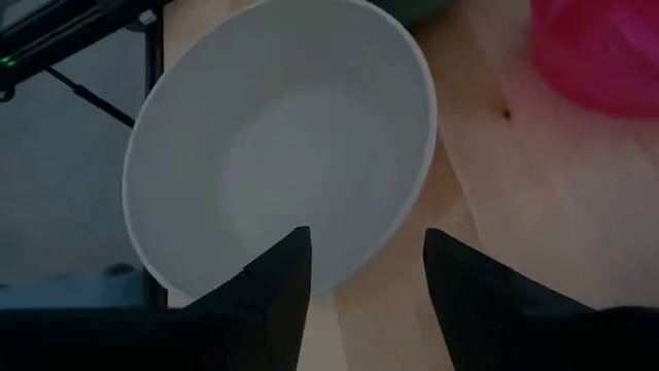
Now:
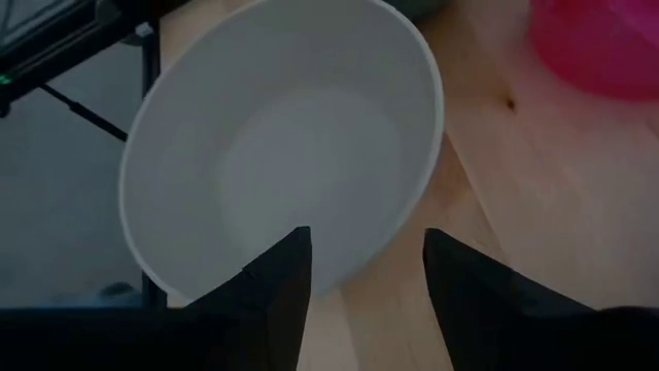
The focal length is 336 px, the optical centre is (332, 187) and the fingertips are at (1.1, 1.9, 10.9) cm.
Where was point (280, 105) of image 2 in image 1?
[281, 104]
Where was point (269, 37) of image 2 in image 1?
[271, 38]
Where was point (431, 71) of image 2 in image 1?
[424, 77]
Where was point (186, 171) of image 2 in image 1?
[188, 166]
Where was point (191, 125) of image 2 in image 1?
[192, 120]
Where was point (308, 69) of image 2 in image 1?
[309, 69]
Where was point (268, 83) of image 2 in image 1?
[269, 82]
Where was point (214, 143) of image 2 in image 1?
[215, 139]
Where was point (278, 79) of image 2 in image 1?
[279, 79]
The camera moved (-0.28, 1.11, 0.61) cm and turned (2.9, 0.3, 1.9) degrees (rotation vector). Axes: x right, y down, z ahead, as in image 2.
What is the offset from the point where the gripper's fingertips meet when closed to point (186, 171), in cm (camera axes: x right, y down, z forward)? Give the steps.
Same point in image 1: (188, 166)
Lens distortion: small
Corrected for the turn = (188, 166) rotated by (-2.9, -0.3, -1.9) degrees = (186, 188)
Disparity in y = 188 - 171 = 17 px
Pixels from centre = 188 - 187 = 1 px
Depth = (focal length * move down - pixels from centre * move ahead) / disparity = (336 * 1.11 - 1 * 0.61) / 17 = (372.96 - 0.61) / 17 = 372.35 / 17 = 21.9 cm
Right of the camera = (x - centre x) * depth / focal length = (186 - 332) * 21.9 / 336 = -9.5 cm
Down from the camera = (y - centre y) * depth / focal length = (171 - 187) * 21.9 / 336 = -1.0 cm
Offset = (right, down, depth) - fingertips = (-9.5, -1.0, 21.9) - (1.1, 1.9, 10.9) = (-10.6, -2.9, 11.0) cm
Between the fingers? no
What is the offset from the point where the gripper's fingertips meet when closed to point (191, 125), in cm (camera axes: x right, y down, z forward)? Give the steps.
Same point in image 1: (192, 120)
Lens distortion: small
Corrected for the turn = (192, 120) rotated by (-2.9, -0.3, -1.9) degrees = (189, 142)
Disparity in y = 142 - 125 = 17 px
Pixels from centre = 142 - 187 = -45 px
Depth = (focal length * move down - pixels from centre * move ahead) / disparity = (336 * 1.11 - (-45) * 0.61) / 17 = (372.96 - (-27.45)) / 17 = 400.41 / 17 = 23.6 cm
Right of the camera = (x - centre x) * depth / focal length = (191 - 332) * 23.6 / 336 = -9.9 cm
Down from the camera = (y - centre y) * depth / focal length = (125 - 187) * 23.6 / 336 = -4.4 cm
Offset = (right, down, depth) - fingertips = (-9.9, -4.4, 23.6) - (1.1, 1.9, 10.9) = (-11.0, -6.3, 12.7) cm
Between the fingers? no
